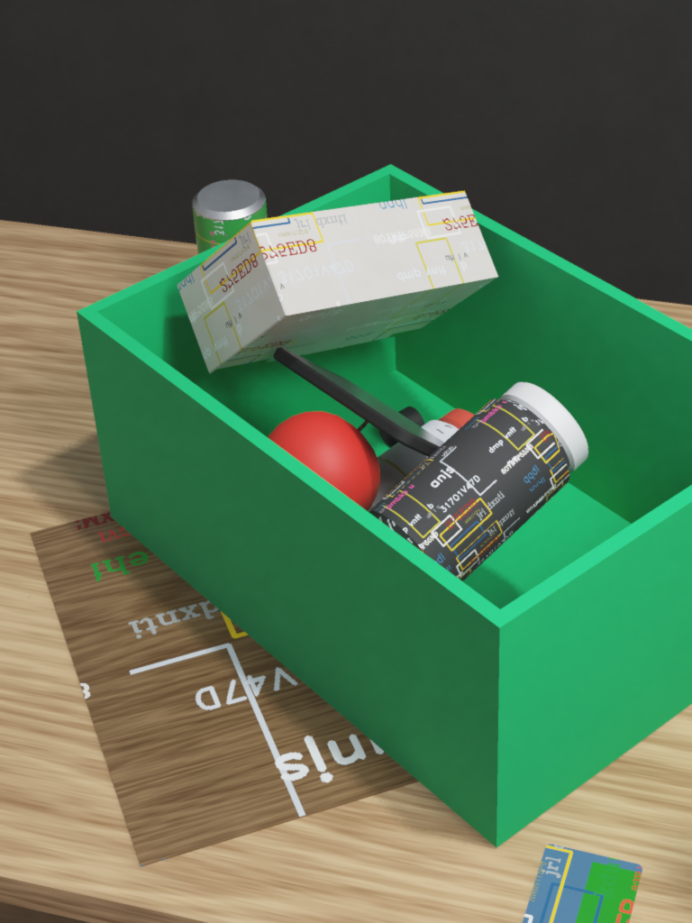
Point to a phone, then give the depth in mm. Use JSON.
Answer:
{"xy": [361, 403], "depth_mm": 1036}

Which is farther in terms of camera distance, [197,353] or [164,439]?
[197,353]

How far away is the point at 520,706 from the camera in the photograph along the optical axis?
3.039 feet

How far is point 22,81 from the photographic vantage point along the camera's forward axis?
1675 mm

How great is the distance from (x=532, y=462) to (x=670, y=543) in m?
0.089

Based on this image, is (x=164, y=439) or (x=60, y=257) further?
(x=60, y=257)

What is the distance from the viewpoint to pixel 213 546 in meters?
1.104

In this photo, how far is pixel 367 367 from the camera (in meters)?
1.305

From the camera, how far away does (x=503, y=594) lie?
113.6cm

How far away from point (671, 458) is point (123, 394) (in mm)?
346

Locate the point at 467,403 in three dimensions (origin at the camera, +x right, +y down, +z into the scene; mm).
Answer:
(87, -42, 1273)

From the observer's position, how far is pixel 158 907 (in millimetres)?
965

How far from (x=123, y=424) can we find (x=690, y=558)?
0.373 m

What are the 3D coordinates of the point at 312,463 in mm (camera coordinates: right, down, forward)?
(-19, 1, 1025)

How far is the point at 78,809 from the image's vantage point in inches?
40.13

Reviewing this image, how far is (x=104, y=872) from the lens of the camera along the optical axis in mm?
984

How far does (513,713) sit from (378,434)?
38.0 centimetres

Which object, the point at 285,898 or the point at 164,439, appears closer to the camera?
the point at 285,898
